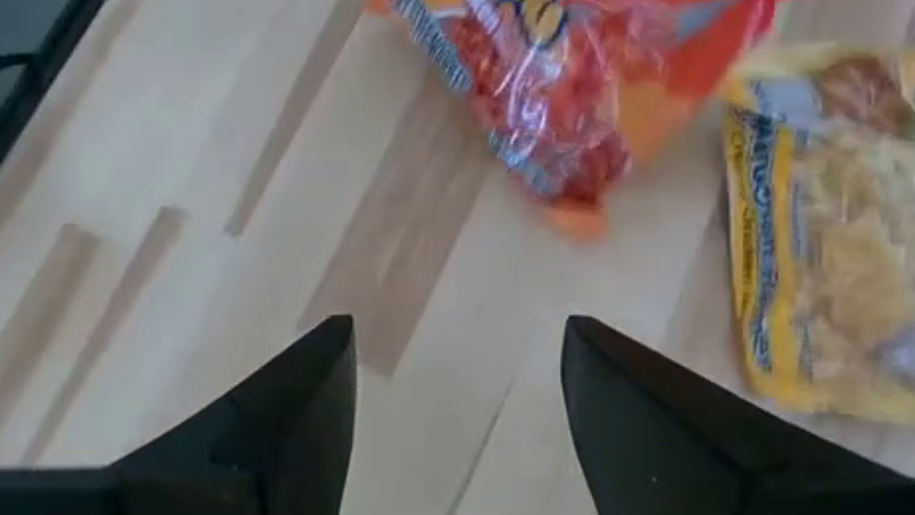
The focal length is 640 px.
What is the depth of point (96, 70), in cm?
33.0
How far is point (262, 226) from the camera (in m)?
0.28
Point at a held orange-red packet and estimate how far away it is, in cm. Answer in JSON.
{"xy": [593, 14], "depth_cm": 20.9}
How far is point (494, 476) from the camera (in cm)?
23.6
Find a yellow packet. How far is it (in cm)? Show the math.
Pixel: (880, 252)
Edges: (874, 51), (882, 421)
Apparent span = √((882 - 874)² + (421 - 51)²) = 370 px
Actual span ≈ 12.4 cm
Distance from the camera = focal length · actual span / apparent span = 640 · 12.4 / 370 = 21.4 cm
